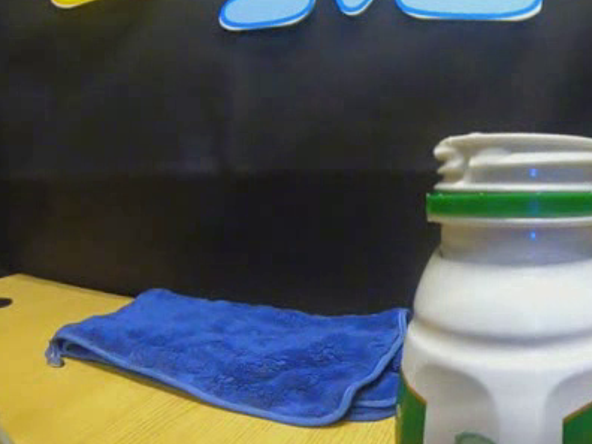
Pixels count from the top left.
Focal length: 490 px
Prompt: Not the pixel distance, the real one: how far is the surface at (262,328) from the folded blue towel @ (233,370) in cm? Leave out the unit.
Response: 9.7

Prompt: i need the depth for the folded blue towel @ (233,370)
In cm, please. Leave out the unit.
Response: 35.8

Prompt: distance camera the surface at (129,389)
In cm, please. Leave out the unit.
Response: 37.3

Prompt: How far from the camera would you say the surface at (461,211) is in cm? Leave out the unit.
Response: 8.5

Prompt: Camera distance of the surface at (523,310) in cm? Leave out the unit.
Response: 7.6

Prompt: Measure how far the surface at (144,178) and the surface at (523,310) are from each other. In cm, please. Leave out the unit.
Response: 56.2

